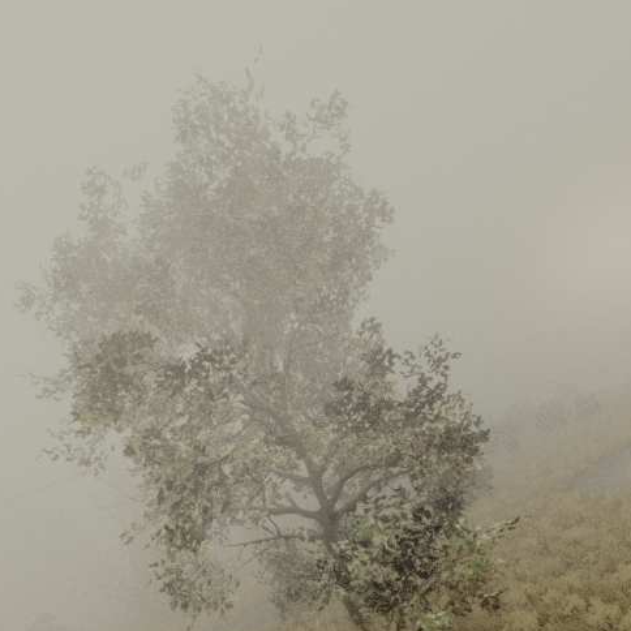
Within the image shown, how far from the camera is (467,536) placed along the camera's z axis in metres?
15.0

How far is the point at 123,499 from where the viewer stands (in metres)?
25.7

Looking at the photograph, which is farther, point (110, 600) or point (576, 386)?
point (576, 386)

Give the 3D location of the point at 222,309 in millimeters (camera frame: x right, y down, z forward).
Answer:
(-3504, -165, 15913)

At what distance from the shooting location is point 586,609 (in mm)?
8688

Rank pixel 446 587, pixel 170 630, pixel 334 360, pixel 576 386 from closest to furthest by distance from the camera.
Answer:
pixel 446 587 < pixel 334 360 < pixel 170 630 < pixel 576 386

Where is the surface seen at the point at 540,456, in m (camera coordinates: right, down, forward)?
(14.09, 8.89, 25.05)

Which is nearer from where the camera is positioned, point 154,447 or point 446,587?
point 446,587

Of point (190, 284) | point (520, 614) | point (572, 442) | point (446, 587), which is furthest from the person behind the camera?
point (572, 442)

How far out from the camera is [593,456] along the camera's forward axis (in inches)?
808

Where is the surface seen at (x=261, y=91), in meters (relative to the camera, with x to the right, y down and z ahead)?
(-1.28, -5.28, 10.52)

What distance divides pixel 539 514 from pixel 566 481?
14.9 feet

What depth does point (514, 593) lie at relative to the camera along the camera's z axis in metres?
10.1

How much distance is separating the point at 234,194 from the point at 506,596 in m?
11.9

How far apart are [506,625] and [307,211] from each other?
10859 mm

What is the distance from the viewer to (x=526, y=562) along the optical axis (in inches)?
445

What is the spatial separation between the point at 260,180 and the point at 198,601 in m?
10.1

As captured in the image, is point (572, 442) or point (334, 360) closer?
point (334, 360)
